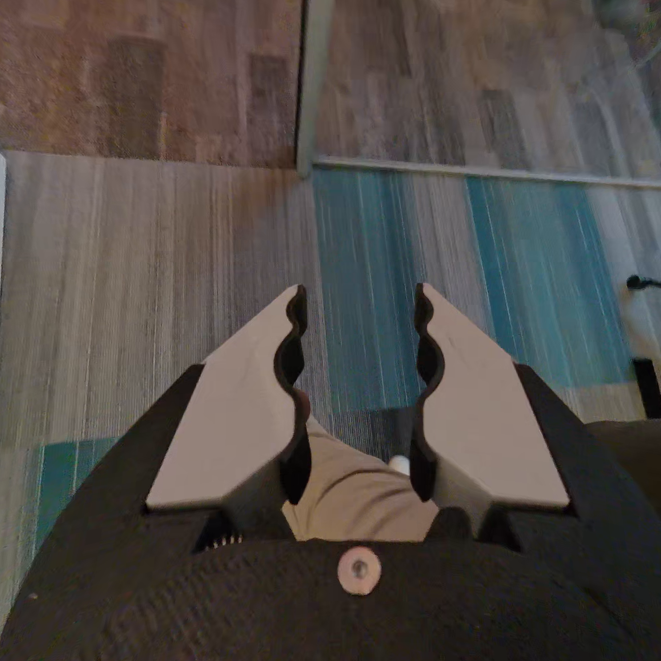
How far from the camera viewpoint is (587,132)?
1.573 meters

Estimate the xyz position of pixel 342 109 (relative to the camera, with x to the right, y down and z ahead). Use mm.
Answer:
(56, -876, 1403)

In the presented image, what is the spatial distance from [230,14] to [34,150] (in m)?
0.885

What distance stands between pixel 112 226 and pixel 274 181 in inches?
20.78

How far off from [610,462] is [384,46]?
75.70 inches

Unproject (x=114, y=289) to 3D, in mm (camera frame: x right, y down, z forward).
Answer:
(-627, -126, 1127)

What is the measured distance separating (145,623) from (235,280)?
1.184m

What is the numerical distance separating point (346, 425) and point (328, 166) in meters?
0.935

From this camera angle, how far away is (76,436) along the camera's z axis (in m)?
1.024

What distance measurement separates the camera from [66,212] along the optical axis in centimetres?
116.2

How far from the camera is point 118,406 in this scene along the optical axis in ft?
3.460

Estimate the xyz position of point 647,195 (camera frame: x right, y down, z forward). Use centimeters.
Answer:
(150.5, -64.2, 153.7)

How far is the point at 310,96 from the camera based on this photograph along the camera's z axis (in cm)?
97.4

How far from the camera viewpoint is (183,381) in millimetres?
91

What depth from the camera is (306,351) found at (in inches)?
45.69

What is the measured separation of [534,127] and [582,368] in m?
1.101

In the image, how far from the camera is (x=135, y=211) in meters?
1.192

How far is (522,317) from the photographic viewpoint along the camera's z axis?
1.298 metres
